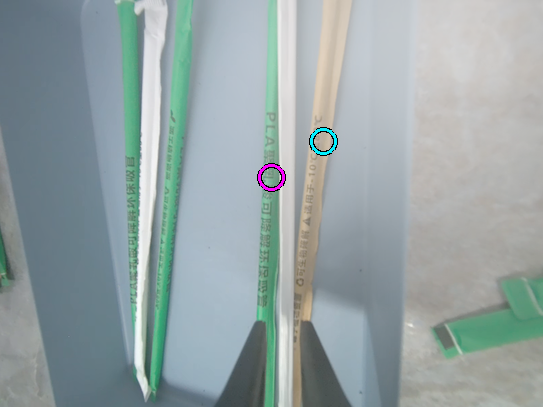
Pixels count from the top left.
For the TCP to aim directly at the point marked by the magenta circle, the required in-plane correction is 1 cm left and 5 cm up.
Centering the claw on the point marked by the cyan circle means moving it 1 cm right and 6 cm up.
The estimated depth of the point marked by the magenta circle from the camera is 11 cm.
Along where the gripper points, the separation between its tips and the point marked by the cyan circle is 4 cm.
